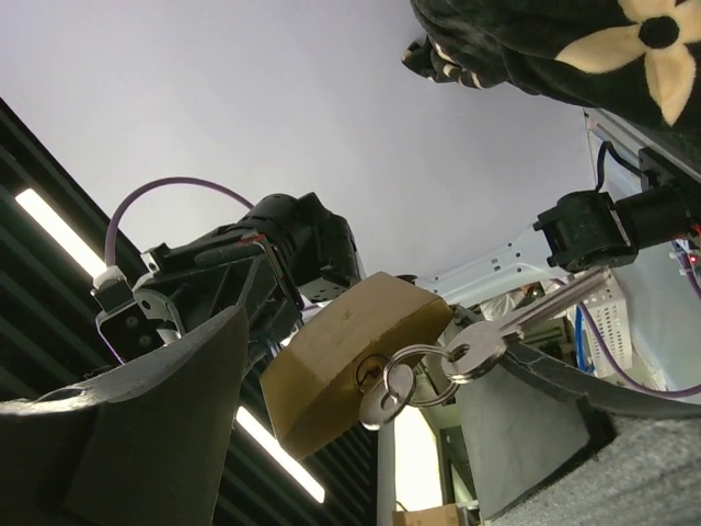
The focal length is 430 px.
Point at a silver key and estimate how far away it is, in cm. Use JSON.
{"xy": [380, 408], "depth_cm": 11.5}
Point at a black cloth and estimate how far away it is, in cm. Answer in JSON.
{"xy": [624, 57], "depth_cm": 37.5}
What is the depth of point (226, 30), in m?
0.67
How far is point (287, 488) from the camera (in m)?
3.08
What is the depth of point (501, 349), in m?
0.10
